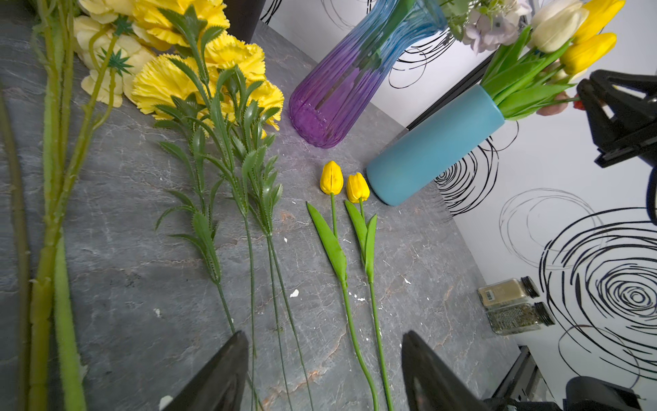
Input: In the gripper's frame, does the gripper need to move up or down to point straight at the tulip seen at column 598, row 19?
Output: up
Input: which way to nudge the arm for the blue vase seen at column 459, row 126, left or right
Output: right
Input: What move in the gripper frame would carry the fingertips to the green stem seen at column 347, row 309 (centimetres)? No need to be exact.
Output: right 2 centimetres / down 12 centimetres / forward 12 centimetres
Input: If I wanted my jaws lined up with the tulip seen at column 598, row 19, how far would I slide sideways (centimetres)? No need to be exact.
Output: right 30 centimetres
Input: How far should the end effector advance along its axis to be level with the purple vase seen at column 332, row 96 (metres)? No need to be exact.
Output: 0.30 metres
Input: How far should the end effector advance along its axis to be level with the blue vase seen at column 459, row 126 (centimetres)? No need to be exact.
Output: 29 centimetres
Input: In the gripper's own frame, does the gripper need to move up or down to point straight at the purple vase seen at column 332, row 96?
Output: up
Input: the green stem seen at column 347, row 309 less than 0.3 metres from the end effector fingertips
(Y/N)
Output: Y
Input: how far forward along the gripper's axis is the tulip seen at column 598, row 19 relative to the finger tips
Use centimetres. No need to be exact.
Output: 25 centimetres
